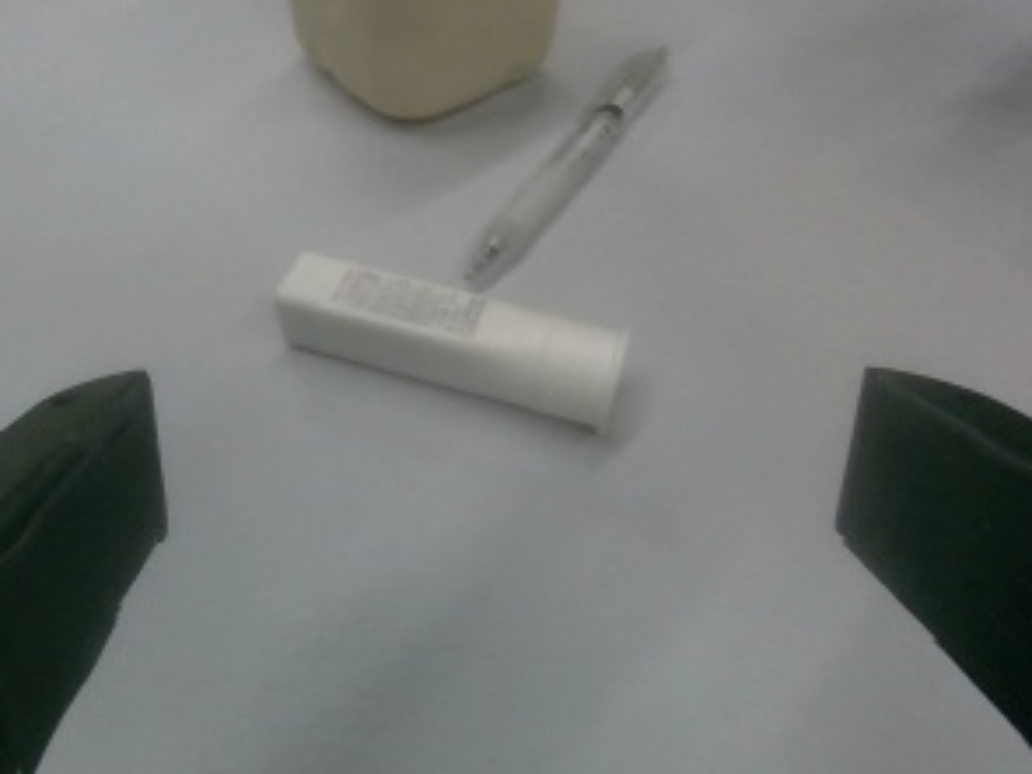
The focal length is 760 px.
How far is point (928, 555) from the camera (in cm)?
7.9
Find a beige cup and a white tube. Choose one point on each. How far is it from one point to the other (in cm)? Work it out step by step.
Beige cup: pixel (425, 8), depth ≈ 23.5 cm
White tube: pixel (418, 327), depth ≈ 18.7 cm
Difference in the image plane ≈ 10.1 cm
Depth difference = 23.5 − 18.7 = 4.8 cm
Straight-line distance = √(difference in the image plane² + depth difference²) = √(10.1² + 4.8²) = 11.2 cm
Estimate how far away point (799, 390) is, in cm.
20.1
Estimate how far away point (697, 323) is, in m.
0.216
